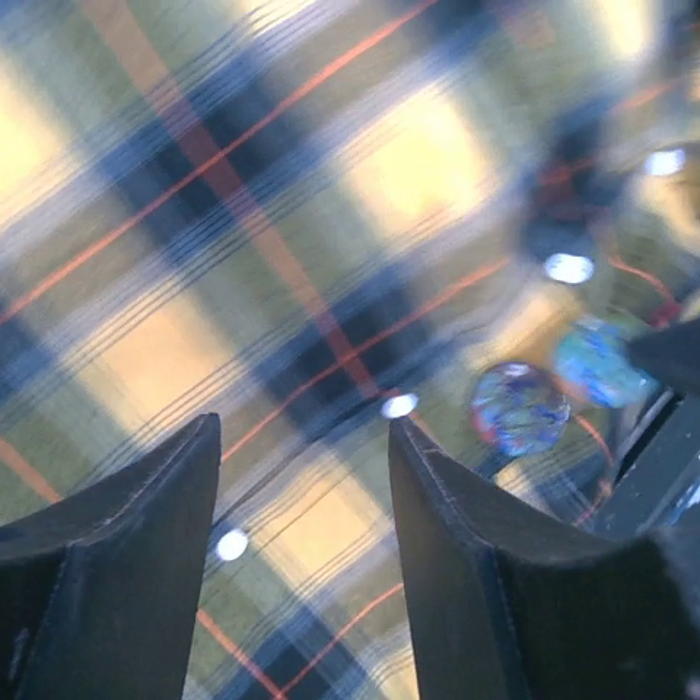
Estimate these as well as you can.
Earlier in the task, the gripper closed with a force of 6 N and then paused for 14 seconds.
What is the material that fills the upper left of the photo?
A plaid fabric
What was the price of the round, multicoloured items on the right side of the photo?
The price of those items cannot be determined from the photo.
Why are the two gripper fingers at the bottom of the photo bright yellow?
The two gripper fingers are not bright yellow; they are dark grey or black.
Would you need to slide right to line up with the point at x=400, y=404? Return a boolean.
true
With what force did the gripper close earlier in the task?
6 N
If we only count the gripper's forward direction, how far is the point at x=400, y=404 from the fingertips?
7.8 cm
